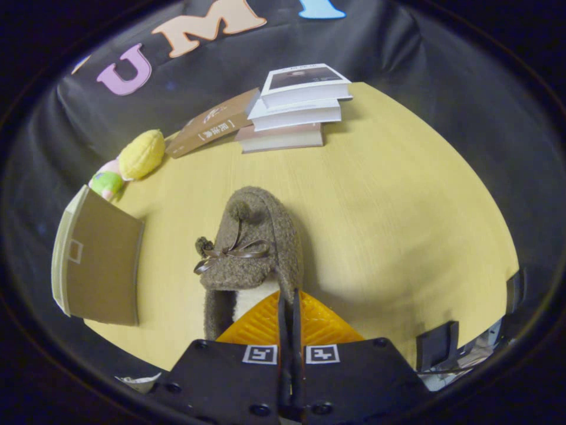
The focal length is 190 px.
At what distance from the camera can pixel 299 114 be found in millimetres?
301

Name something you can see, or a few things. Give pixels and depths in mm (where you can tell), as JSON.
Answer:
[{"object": "yellow wooden table", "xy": [394, 212], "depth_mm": 232}, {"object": "brown fuzzy shoe", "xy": [254, 248]}, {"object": "dark ribbon bow", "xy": [232, 255]}, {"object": "brown storage box", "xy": [99, 265]}]

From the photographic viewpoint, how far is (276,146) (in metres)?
0.347

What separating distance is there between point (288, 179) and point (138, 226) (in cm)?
34.7

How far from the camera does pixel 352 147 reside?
0.304 meters

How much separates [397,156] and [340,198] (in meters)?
0.138

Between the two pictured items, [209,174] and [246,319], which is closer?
[246,319]

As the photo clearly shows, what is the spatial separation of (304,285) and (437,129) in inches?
36.82

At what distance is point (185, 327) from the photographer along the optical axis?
22.3cm

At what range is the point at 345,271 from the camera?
0.705ft

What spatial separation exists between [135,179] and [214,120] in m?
0.370

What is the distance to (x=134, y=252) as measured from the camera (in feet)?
1.023

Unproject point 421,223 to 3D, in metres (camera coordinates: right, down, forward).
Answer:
(0.186, 0.015, 0.212)

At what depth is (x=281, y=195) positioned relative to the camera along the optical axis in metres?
0.300

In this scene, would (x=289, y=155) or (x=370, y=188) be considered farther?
(x=289, y=155)

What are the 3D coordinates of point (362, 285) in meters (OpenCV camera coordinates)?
(0.094, 0.098, 0.199)

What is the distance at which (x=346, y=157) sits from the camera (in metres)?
0.297

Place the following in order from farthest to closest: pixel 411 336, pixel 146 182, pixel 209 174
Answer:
pixel 146 182 > pixel 209 174 > pixel 411 336
